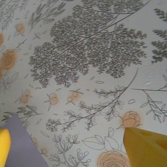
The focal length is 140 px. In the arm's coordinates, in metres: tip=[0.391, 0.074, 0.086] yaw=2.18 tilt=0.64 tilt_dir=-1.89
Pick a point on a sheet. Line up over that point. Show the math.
Sheet: pixel (21, 144)
Spot straight below the gripper: (91, 117)
Gap right in the image ~ -0.105 m
Gap up in the image ~ -0.046 m
Image right, in the arm's axes = (cos(yaw), sin(yaw)) = (cos(2.18), sin(2.18)) = (-0.572, 0.820)
Image up, in the arm's axes = (-sin(yaw), cos(yaw)) = (-0.820, -0.572)
Move = gap right * image right + gap up * image up = -0.105 * (-0.572, 0.820) + (-0.046) * (-0.820, -0.572) = (0.098, -0.060) m
Goal = tip + move = (0.391, 0.074) + (0.098, -0.060) = (0.489, 0.014) m
Distance to move = sqrt(0.098**2 + (-0.060)**2) = 0.115 m
Lined up before moving (within 0.02 m)? 0.115 >= 0.02, so no
